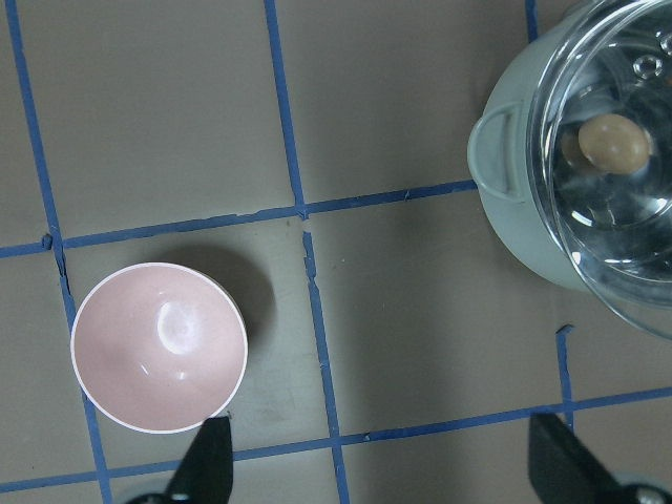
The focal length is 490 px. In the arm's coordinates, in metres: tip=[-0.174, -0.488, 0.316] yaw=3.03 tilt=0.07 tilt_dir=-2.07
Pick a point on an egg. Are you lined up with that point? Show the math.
Egg: at (614, 144)
Where the gripper would land: (345, 295)
Gap right in the picture ≈ 0.217 m
Gap up in the picture ≈ 0.131 m
Picture right, in the arm's axes = (cos(yaw), sin(yaw)) = (cos(3.03), sin(3.03)) = (-0.994, 0.111)
Picture up, in the arm's axes = (-sin(yaw), cos(yaw)) = (-0.111, -0.994)
Move = gap right × picture right + gap up × picture up = 0.217 × (-0.994, 0.111) + 0.131 × (-0.111, -0.994) = (-0.230, -0.106) m
Target = tip + move = (-0.174, -0.488) + (-0.230, -0.106) = (-0.404, -0.594) m
Length of the move = √((-0.230)² + (-0.106)²) = 0.253 m
Lined up (within 0.02 m)? 0.253 ≥ 0.02, so no
